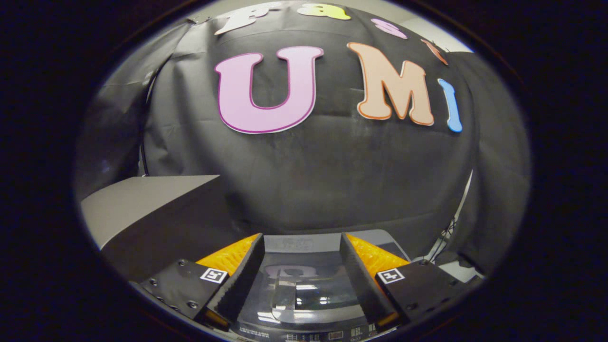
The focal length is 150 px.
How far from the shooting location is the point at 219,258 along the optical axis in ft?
0.264

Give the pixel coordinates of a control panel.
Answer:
(308, 336)

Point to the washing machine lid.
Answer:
(304, 289)

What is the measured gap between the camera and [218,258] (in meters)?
0.080

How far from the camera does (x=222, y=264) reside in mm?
73

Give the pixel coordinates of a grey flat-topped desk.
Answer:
[137,204]
